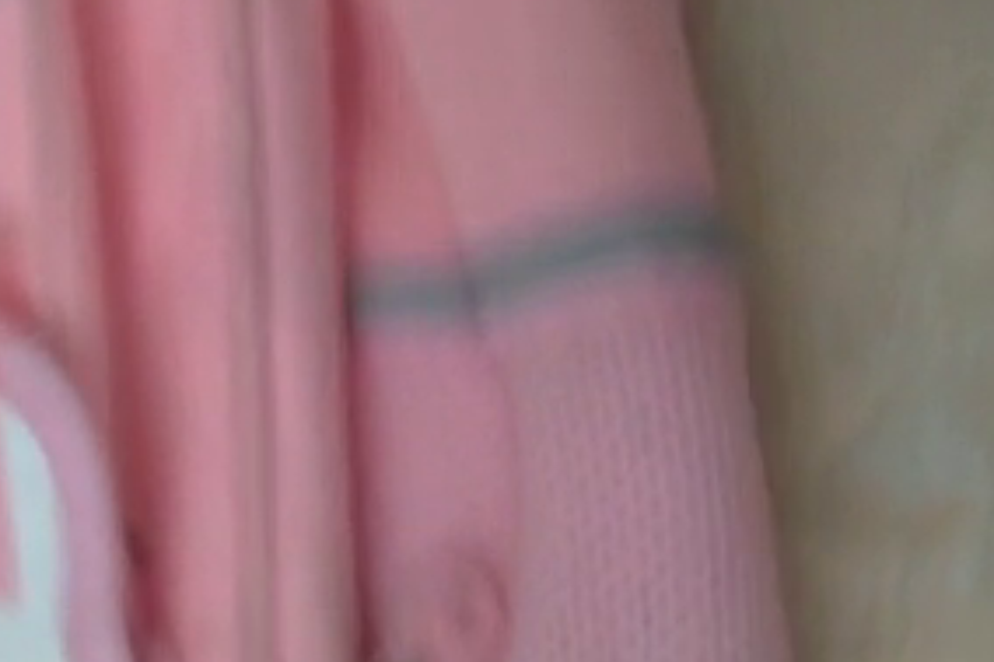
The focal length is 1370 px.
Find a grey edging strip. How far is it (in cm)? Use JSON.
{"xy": [659, 232], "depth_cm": 20.0}
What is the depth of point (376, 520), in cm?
21.5
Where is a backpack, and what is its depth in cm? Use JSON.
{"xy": [5, 250], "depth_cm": 22.7}
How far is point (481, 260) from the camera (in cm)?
20.8
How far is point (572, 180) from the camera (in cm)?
20.3
